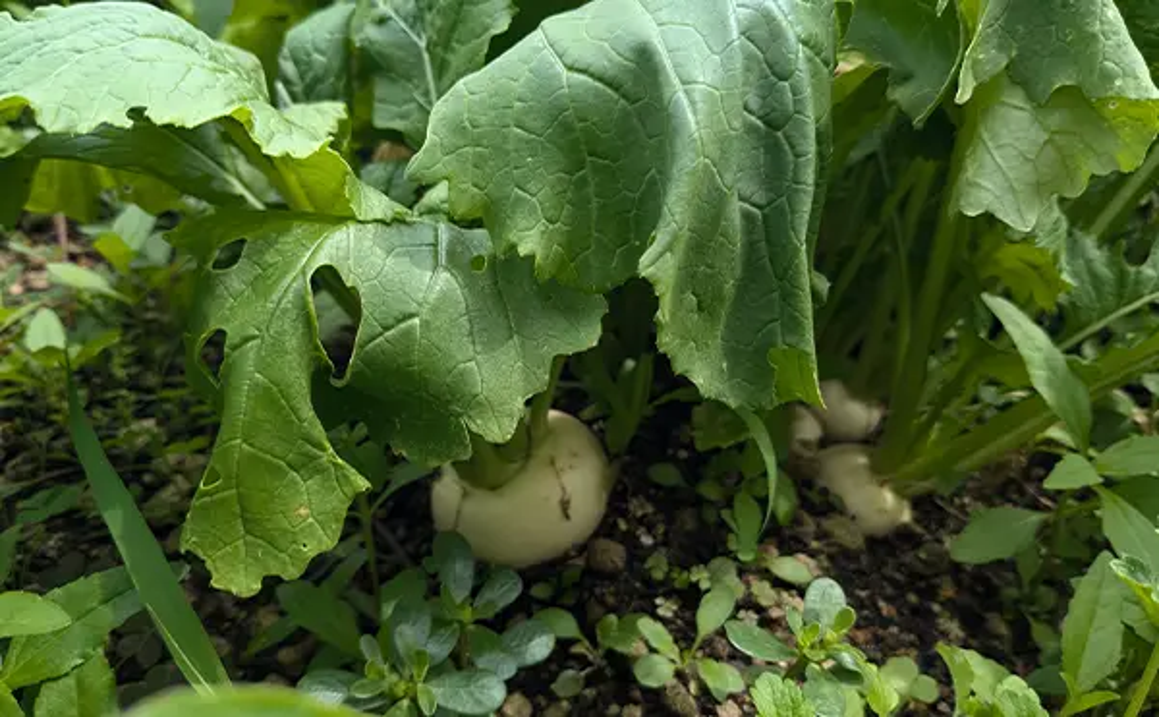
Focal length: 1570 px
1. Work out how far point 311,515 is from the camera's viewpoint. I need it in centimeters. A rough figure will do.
51 centimeters
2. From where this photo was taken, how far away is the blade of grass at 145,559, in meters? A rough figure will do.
0.54 meters
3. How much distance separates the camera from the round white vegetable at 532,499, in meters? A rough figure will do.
0.63 meters
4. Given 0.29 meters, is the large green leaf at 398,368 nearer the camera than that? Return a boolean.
false
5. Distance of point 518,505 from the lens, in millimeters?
628 millimeters
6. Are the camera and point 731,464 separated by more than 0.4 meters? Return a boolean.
true
